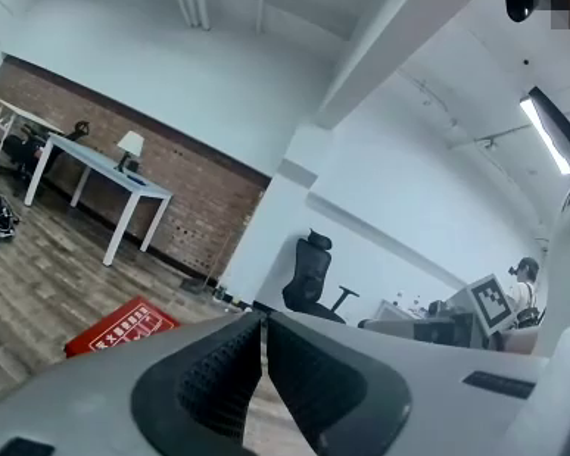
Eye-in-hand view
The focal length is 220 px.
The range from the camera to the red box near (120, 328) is 46.9 centimeters.
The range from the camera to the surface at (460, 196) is 278.3 centimeters.
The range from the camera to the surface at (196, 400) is 6.4 centimeters.
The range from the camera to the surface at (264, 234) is 231.8 centimeters.
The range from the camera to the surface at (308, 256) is 235.1 centimeters.
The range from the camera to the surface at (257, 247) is 231.2 centimeters.
